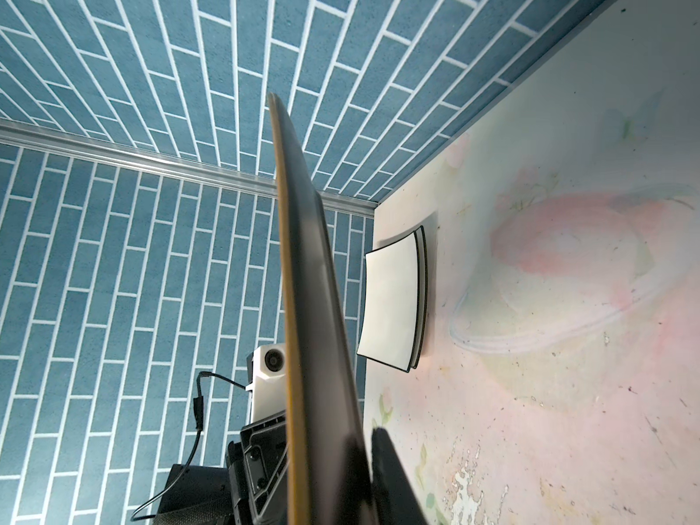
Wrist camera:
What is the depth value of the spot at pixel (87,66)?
43.4 cm
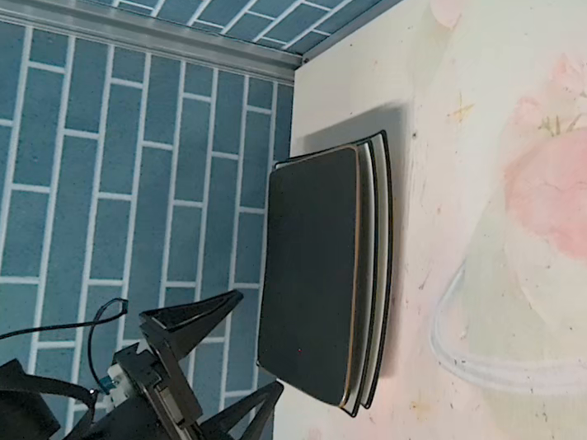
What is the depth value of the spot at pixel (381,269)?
46.2 cm
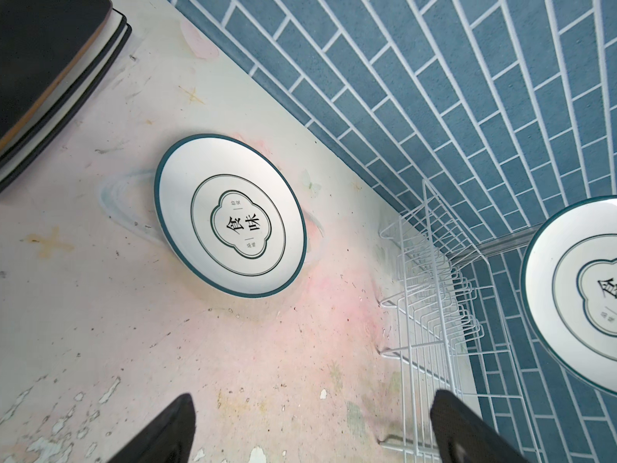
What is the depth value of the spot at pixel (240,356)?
24.7 cm
